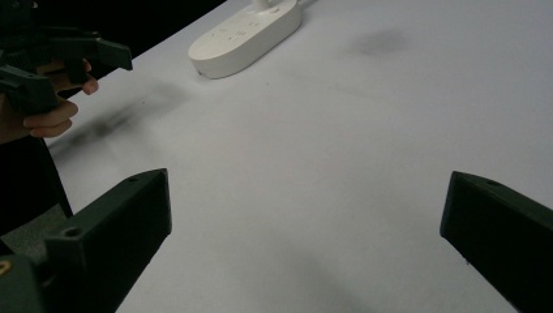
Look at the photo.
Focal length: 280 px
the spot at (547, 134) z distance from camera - 17.8 cm
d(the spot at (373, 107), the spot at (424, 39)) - 10.9 cm
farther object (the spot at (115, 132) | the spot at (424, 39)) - the spot at (115, 132)
